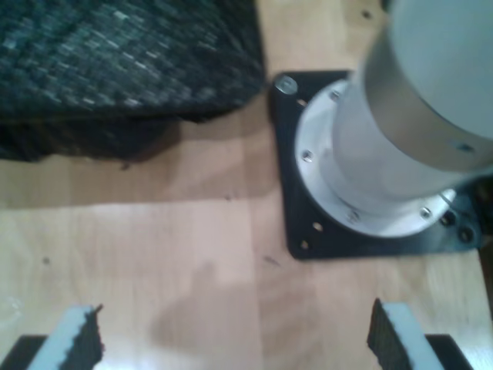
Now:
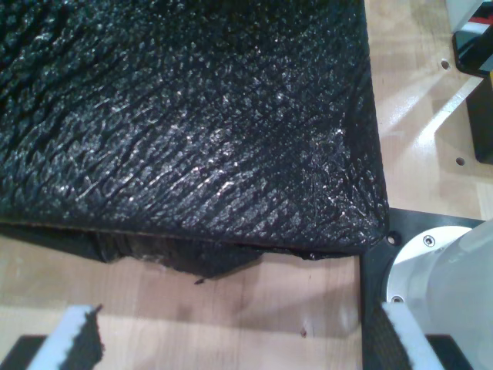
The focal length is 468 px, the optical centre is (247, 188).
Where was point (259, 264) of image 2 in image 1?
[178, 144]
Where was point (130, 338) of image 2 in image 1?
[69, 224]
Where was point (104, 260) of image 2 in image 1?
[29, 160]
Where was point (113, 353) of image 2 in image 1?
[57, 240]
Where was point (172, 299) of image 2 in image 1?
[102, 186]
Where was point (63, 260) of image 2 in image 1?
out of view
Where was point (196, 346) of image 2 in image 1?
[130, 222]
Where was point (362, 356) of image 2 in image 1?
[282, 208]
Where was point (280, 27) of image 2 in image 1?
out of view
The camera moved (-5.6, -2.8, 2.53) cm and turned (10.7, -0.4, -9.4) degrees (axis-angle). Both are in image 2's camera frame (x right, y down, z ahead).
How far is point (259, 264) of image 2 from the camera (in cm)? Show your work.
Match in image 1: (178, 144)
Lens distortion: small
Corrected for the turn = (178, 144) rotated by (-10.7, 0.4, 9.4) degrees = (182, 221)
Shift in x = 182 − 259 = -77 px
Pixels from centre = 182 − 247 = -65 px
Depth = (focal length × move right − pixels from centre × move ahead) ÷ shift = (468 × (-5.6) − (-65) × 2.53) ÷ (-77) = (-2620.8 − (-164.45)) ÷ (-77) = -2456.35 ÷ (-77) = 31.9 cm
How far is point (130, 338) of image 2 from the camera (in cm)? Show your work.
Match in image 1: (69, 224)
Lens distortion: small
Corrected for the turn = (69, 224) rotated by (-10.7, 0.4, 9.4) degrees = (57, 283)
Shift in x = 57 − 130 = -73 px
Pixels from centre = 57 − 247 = -190 px
Depth = (focal length × move right − pixels from centre × move ahead) ÷ shift = (468 × (-5.6) − (-190) × 2.53) ÷ (-73) = (-2620.8 − (-480.7)) ÷ (-73) = -2140.1 ÷ (-73) = 29.3 cm
